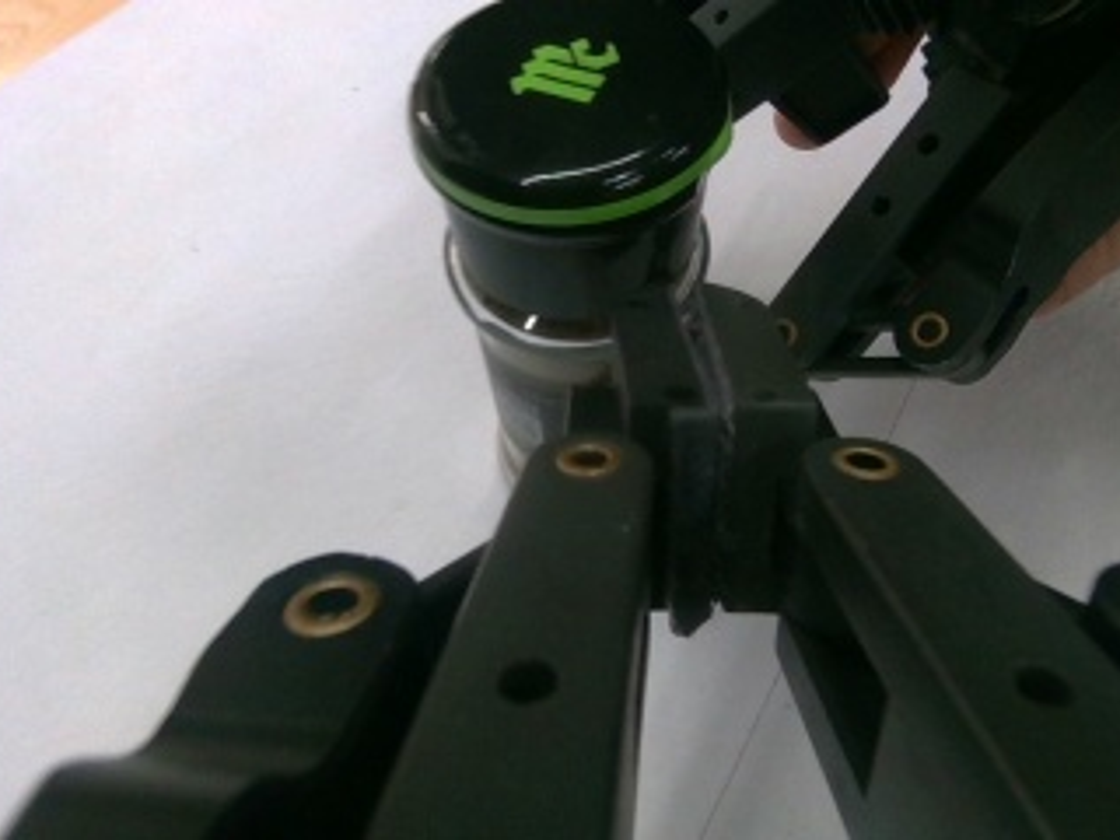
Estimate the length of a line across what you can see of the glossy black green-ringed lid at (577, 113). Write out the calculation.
Actual span ~ 3.9 cm
Edges: (411, 113), (729, 113)
Span in the image = 729 - 411 = 318 px
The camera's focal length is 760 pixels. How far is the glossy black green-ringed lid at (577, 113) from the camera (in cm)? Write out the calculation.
Depth = focal length * actual span / span in the image = 760 * 3.9 / 318 = 9.3 cm
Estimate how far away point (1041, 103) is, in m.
0.10
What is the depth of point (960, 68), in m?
0.10
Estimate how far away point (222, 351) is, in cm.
20.1
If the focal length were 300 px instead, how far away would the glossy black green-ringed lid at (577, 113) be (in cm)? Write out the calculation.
Depth = focal length * actual span / span in the image = 300 * 3.9 / 318 = 3.7 cm
